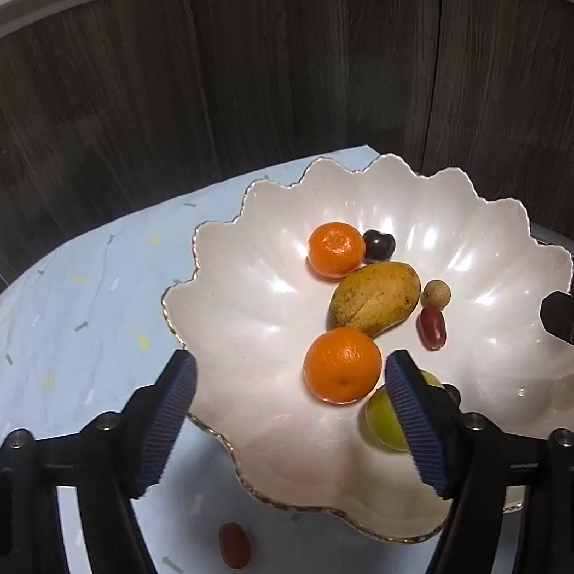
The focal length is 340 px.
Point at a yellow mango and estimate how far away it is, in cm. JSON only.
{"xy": [375, 299], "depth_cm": 21.7}
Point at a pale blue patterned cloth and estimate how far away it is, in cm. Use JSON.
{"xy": [76, 312], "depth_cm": 26.6}
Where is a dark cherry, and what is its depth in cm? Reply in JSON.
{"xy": [378, 245], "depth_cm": 26.6}
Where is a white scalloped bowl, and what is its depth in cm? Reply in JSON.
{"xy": [251, 312], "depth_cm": 24.5}
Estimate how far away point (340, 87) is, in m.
0.41
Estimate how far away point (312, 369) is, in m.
0.19
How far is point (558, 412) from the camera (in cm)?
13.5
